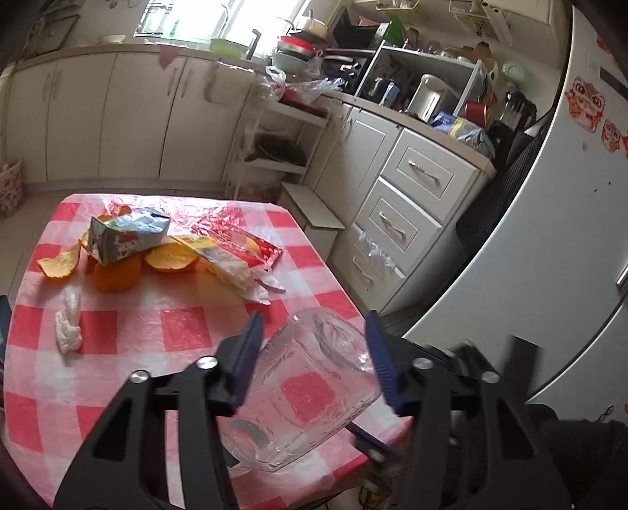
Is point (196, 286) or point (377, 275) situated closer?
point (196, 286)

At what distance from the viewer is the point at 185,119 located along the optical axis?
943 mm

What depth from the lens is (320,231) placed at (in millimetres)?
996

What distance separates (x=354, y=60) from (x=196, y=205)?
4.661ft

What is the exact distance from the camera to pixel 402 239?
83.1cm

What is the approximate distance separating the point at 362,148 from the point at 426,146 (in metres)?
0.320

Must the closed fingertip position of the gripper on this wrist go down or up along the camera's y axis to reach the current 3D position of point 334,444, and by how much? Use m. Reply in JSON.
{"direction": "down", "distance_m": 0.159}

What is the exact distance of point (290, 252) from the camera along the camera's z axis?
1.425 ft

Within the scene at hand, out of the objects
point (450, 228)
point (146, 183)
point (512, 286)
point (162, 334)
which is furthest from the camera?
point (146, 183)

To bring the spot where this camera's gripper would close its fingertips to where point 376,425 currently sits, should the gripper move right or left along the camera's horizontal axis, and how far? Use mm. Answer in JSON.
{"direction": "right", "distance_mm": 74}

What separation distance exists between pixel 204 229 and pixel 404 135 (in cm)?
78.2

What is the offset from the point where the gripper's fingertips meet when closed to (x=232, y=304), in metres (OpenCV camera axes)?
(-0.104, 0.028, 0.164)

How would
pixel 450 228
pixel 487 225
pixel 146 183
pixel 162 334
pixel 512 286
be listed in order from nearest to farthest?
pixel 162 334
pixel 512 286
pixel 487 225
pixel 450 228
pixel 146 183

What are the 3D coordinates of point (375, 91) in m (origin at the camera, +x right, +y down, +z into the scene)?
(0.325, -0.859, 1.015)

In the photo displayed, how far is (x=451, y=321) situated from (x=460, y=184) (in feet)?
1.369

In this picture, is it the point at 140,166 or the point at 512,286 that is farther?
the point at 140,166

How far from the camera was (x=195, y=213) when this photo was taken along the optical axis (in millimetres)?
405

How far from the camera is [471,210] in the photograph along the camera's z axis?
0.682m

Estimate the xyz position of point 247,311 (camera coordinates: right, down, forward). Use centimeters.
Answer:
(-8.5, 7.2, 29.7)

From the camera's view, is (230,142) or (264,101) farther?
(230,142)

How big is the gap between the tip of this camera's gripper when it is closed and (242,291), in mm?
208

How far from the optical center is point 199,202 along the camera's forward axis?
1.433 ft

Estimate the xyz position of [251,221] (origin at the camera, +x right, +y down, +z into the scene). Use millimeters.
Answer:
(-121, -68, 459)

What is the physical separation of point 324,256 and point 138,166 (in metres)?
1.094

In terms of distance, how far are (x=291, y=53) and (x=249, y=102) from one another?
554 millimetres

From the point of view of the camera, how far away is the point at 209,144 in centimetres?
110.5

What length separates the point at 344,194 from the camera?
3.503ft
